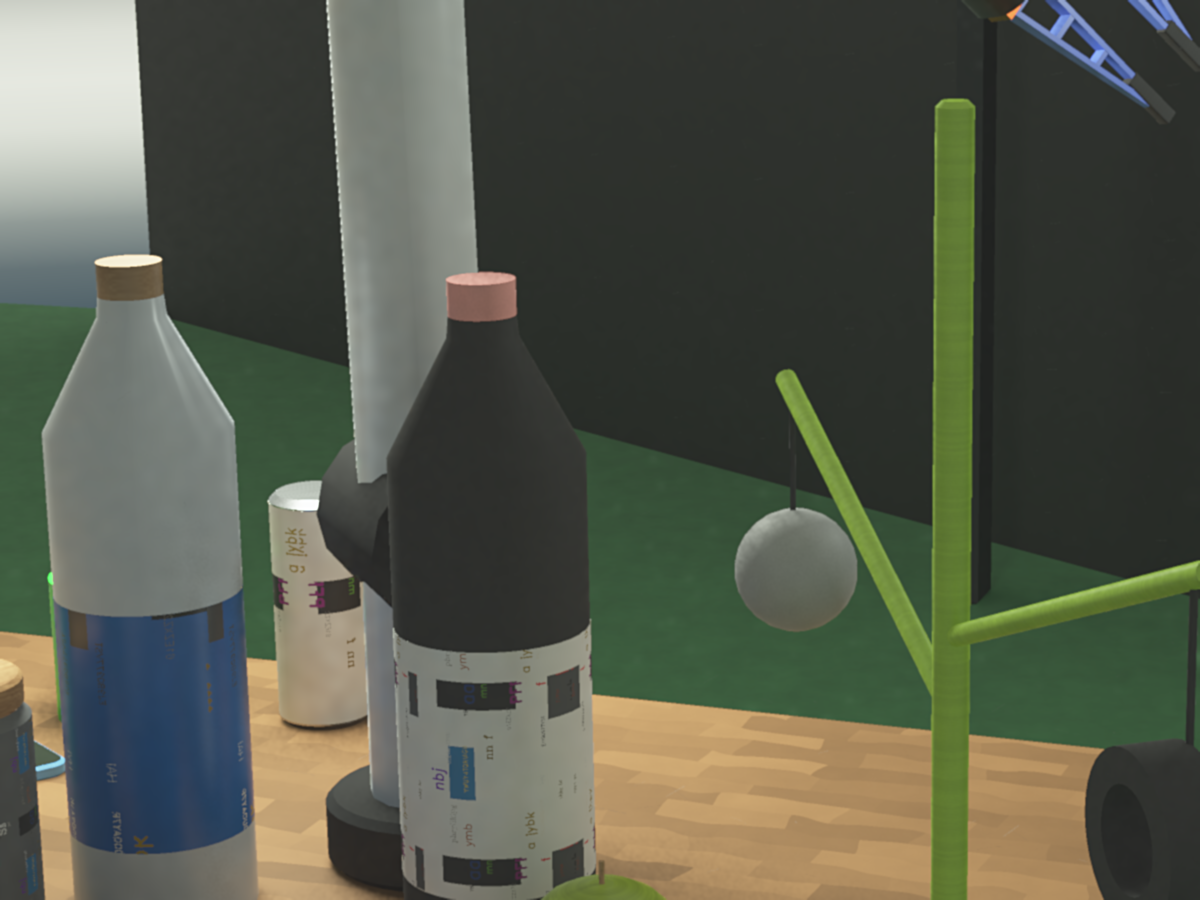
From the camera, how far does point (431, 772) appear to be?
4.117ft

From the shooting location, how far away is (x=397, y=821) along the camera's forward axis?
1372mm

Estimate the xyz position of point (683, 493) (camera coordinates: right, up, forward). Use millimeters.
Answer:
(141, -74, 4835)

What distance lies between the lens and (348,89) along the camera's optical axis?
131.1 cm

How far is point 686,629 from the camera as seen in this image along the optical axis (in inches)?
160.63

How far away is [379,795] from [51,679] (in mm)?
384

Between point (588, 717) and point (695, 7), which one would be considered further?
point (695, 7)

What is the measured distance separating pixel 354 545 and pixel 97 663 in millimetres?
134

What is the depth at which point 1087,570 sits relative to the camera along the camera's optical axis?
4.329 metres

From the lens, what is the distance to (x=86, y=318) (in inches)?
255.80

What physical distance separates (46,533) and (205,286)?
1723 mm

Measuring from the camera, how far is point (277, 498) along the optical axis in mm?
1589

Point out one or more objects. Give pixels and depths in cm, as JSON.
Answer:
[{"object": "can", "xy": [314, 619], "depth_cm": 159.1}, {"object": "ball", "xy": [796, 569], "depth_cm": 109.9}]

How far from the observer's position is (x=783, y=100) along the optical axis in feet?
15.459

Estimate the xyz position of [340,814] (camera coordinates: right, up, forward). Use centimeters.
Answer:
(-12.6, -17.7, 139.0)

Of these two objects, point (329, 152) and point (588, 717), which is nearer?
point (588, 717)

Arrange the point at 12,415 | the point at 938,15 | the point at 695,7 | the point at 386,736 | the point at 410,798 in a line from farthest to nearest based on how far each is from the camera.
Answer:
the point at 12,415, the point at 695,7, the point at 938,15, the point at 386,736, the point at 410,798

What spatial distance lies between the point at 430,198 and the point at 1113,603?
55.6cm
